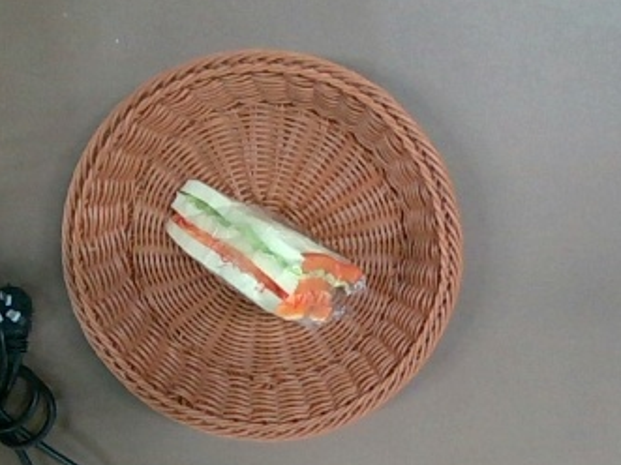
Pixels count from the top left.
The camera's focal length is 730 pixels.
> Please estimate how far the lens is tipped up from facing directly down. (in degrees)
10 deg
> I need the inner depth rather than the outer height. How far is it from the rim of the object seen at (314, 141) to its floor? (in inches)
1.6 in
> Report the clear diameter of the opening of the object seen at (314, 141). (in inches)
10.8 in
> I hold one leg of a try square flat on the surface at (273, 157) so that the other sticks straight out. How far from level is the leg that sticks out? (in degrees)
86 deg
